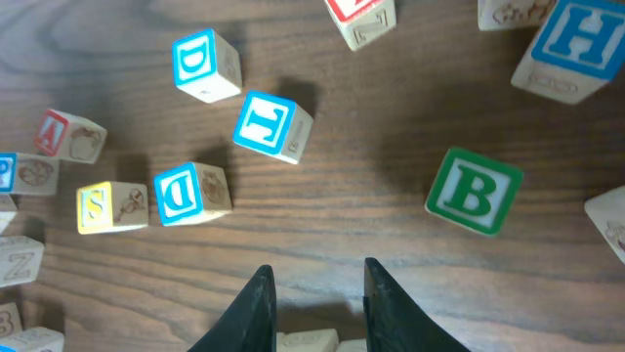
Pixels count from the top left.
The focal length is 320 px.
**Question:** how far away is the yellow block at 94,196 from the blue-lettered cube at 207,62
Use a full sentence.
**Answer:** The 3D distance between the blue-lettered cube at 207,62 and the yellow block at 94,196 comes to 0.114 m.

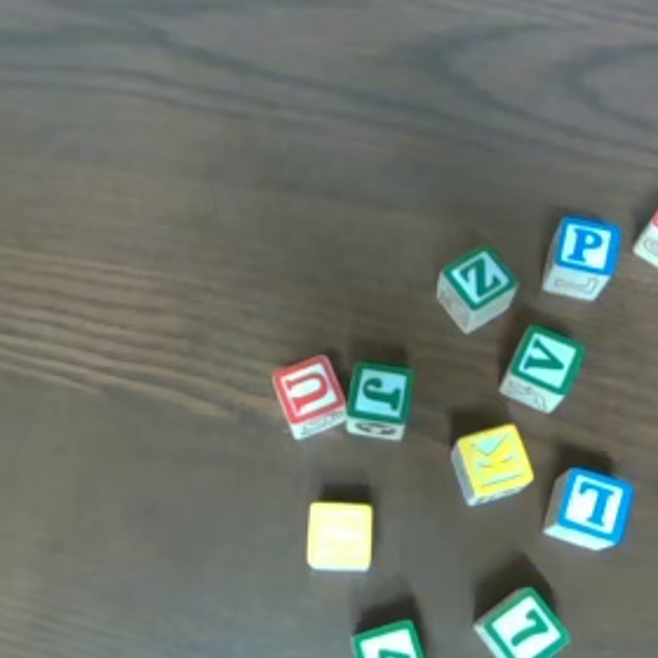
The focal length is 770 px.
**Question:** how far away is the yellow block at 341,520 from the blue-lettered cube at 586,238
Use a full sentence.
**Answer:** The 3D distance between the blue-lettered cube at 586,238 and the yellow block at 341,520 comes to 0.196 m.

